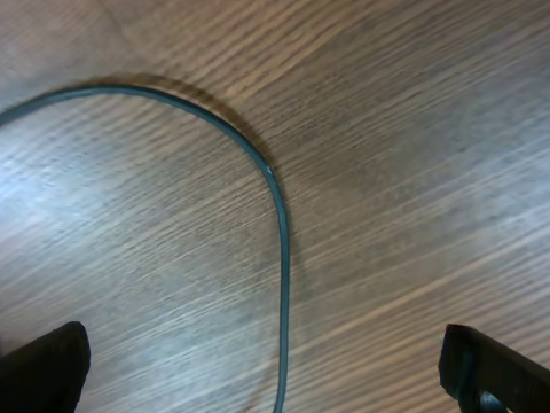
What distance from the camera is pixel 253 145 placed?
157 millimetres

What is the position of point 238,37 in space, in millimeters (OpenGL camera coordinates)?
(-14, 65, -142)

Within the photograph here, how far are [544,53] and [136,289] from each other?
0.671 feet

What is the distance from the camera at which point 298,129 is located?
6.09 inches

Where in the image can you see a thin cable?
[281, 230]

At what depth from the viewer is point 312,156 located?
0.159 m

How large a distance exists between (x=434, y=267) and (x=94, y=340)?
177 mm

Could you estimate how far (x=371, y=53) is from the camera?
0.474ft

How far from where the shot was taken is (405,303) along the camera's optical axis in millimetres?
188

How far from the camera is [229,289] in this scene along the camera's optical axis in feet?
0.601

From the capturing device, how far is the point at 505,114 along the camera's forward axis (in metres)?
0.154

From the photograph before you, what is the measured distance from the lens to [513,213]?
170 millimetres

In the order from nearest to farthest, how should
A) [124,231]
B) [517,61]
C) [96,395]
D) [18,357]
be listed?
[18,357], [517,61], [124,231], [96,395]

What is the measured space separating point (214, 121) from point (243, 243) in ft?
0.189

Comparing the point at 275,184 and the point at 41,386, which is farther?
the point at 275,184

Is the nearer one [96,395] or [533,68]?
[533,68]

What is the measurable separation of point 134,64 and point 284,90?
60 mm

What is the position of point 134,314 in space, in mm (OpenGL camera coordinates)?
(-71, -55, -188)
